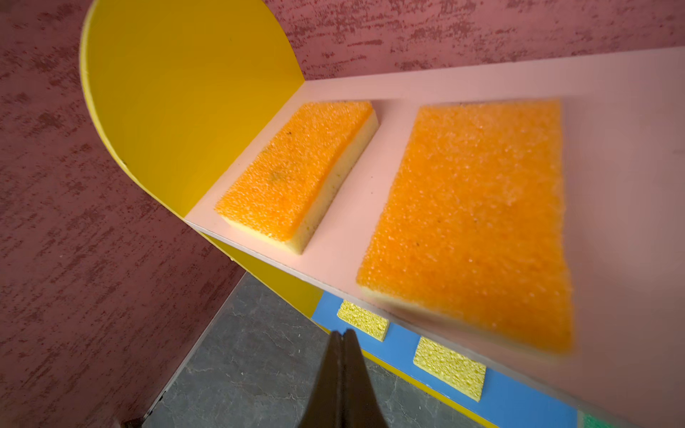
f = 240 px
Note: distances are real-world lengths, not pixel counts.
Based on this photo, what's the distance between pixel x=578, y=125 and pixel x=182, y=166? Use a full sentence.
A string stretched from pixel x=578, y=125 to pixel x=182, y=166 would measure 26.5 cm.
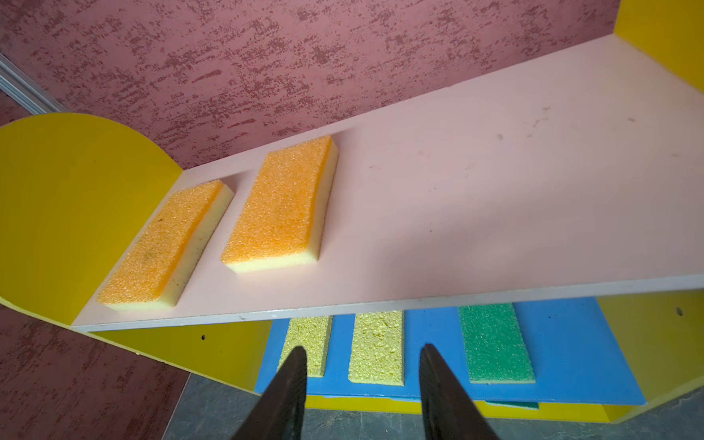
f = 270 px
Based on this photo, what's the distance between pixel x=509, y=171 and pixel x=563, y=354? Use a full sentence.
A string stretched from pixel x=509, y=171 to pixel x=563, y=354 would measure 26.8 cm.
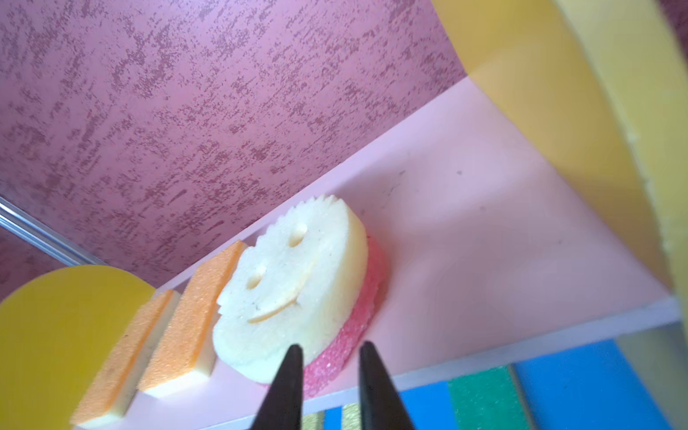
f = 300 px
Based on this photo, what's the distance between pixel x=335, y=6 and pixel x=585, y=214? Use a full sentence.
A string stretched from pixel x=335, y=6 to pixel x=585, y=214 would measure 32.7 cm.
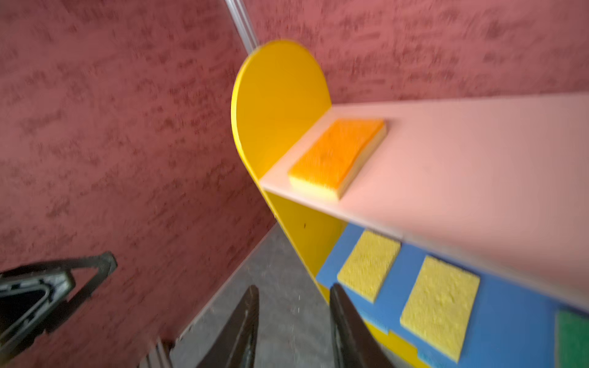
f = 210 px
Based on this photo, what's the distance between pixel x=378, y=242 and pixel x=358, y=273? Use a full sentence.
A string stretched from pixel x=378, y=242 to pixel x=358, y=273 would measure 7.6 cm.
